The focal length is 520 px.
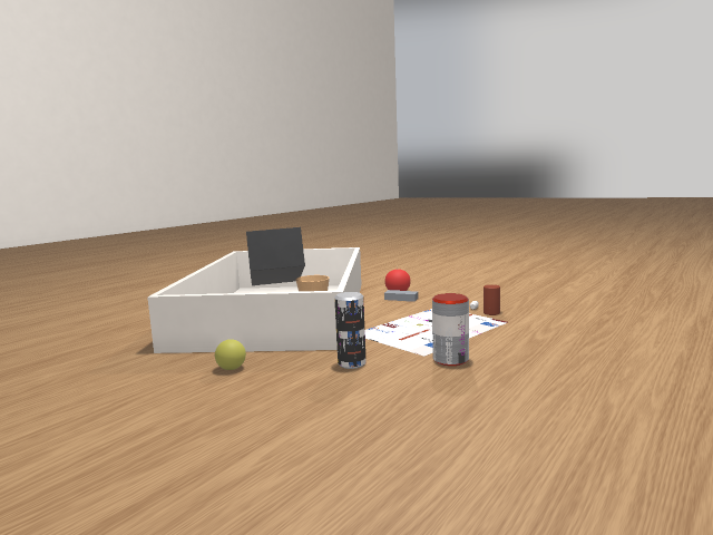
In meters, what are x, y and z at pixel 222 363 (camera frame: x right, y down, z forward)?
(-0.244, 0.175, 0.954)

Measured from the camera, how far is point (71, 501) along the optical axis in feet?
1.961

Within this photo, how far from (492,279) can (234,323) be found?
2.963 ft

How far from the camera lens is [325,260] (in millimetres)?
1630

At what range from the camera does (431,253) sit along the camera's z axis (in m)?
2.196

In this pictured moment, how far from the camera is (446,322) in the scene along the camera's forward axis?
93.6cm

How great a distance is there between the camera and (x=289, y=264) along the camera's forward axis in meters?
1.266

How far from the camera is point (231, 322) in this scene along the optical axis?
1.068 m

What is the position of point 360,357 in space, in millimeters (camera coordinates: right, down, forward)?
(7, 164, 957)

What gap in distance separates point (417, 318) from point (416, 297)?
6.77 inches

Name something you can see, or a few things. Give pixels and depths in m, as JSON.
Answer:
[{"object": "ball", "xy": [230, 354], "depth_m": 0.950}, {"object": "block", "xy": [401, 295], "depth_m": 1.432}, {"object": "can", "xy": [450, 329], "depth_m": 0.936}, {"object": "cylinder", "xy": [491, 300], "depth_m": 1.254}]

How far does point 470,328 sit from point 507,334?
3.40 inches

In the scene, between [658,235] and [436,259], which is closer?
[436,259]

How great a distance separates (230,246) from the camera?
265.7 cm

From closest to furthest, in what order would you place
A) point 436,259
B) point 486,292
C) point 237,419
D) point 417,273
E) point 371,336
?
1. point 237,419
2. point 371,336
3. point 486,292
4. point 417,273
5. point 436,259

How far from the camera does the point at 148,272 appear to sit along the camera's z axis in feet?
6.656

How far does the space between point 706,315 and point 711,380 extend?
0.412 m

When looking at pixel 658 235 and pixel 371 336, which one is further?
pixel 658 235
